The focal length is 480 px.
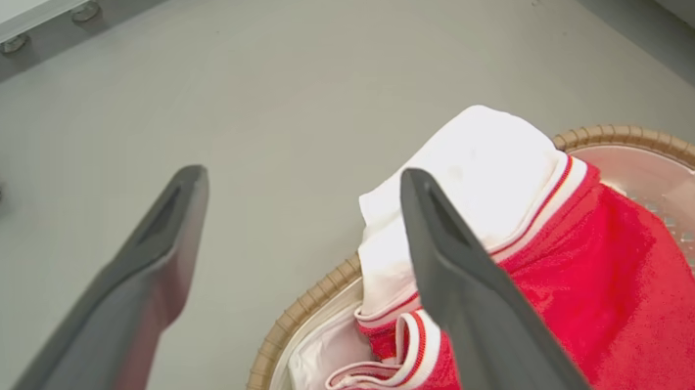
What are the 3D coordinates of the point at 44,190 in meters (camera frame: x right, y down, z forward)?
(-0.327, -0.006, 0.479)

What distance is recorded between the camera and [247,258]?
1.438 feet

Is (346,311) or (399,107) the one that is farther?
(399,107)

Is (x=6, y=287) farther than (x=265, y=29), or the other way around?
(x=265, y=29)

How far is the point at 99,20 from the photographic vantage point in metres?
0.59

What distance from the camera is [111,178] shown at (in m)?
0.48

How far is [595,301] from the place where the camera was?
0.28 meters

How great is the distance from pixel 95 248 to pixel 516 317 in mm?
460

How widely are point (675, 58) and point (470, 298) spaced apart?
555mm

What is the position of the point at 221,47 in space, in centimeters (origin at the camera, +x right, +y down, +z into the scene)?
(-15.0, -17.8, 55.5)

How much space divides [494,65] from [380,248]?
340 millimetres

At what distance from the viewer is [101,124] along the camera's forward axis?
514 millimetres

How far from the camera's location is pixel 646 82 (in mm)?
505

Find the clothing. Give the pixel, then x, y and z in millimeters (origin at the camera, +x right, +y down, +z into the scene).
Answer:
[623, 310], at (149, 63, 273)

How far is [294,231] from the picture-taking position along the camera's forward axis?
448 millimetres

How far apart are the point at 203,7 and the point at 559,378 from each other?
0.62 metres

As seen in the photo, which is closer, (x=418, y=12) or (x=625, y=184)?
(x=625, y=184)

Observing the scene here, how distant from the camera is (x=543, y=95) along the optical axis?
0.51m
